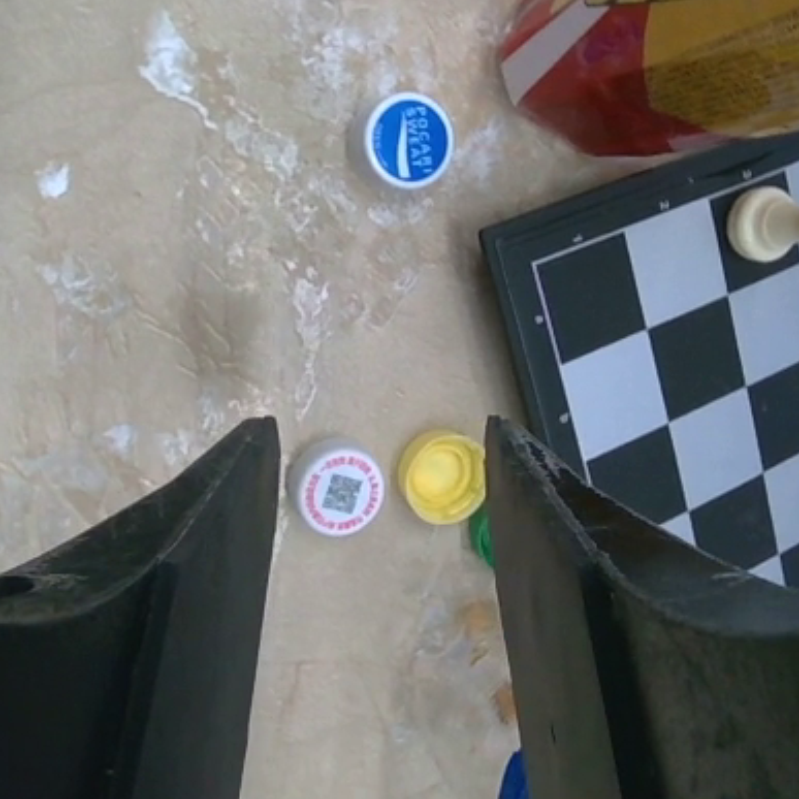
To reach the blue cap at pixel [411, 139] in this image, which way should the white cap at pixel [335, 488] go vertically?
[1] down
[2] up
2

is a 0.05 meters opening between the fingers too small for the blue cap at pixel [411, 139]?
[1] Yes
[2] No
2

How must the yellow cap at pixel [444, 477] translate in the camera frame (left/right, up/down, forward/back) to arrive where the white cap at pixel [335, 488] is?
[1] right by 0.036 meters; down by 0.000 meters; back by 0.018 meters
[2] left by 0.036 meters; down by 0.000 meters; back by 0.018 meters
2

